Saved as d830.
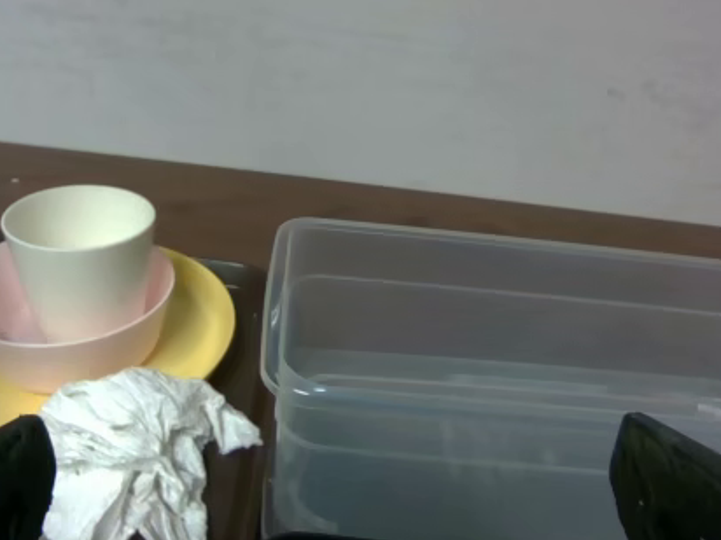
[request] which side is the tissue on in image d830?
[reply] left
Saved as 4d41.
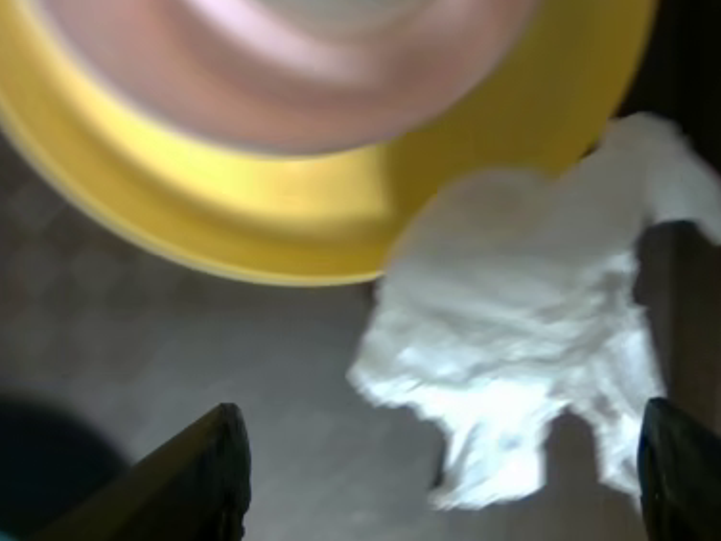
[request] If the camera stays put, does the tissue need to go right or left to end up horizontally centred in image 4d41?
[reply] left
